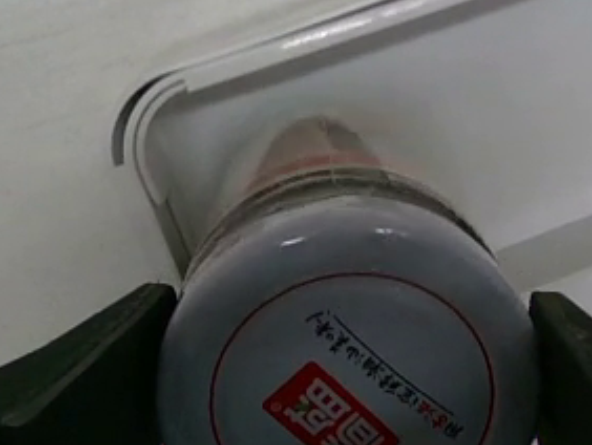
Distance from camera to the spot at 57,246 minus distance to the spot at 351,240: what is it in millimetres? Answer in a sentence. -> The range offset of the spot at 57,246 beyond the spot at 351,240 is 122 millimeters.
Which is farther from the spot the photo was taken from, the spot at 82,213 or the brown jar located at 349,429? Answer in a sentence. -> Measured from the camera, the farther of the spot at 82,213 and the brown jar located at 349,429 is the spot at 82,213.
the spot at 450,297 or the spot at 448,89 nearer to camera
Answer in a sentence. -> Of the spot at 450,297 and the spot at 448,89, the camera is closer to the spot at 450,297.
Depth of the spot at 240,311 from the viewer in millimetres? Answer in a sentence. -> The estimated depth of the spot at 240,311 from the camera is 118 millimeters.
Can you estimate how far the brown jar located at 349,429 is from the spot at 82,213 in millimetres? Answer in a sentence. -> The actual distance between the spot at 82,213 and the brown jar located at 349,429 is close to 137 millimeters.
